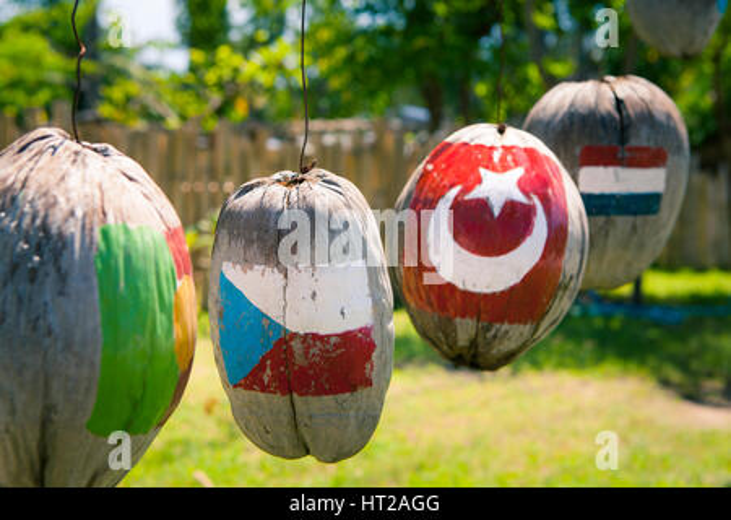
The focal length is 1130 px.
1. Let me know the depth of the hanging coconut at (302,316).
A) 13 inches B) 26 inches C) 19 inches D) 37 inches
D
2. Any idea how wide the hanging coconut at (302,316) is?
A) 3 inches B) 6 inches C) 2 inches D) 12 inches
B
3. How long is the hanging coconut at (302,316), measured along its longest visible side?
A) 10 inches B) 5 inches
A
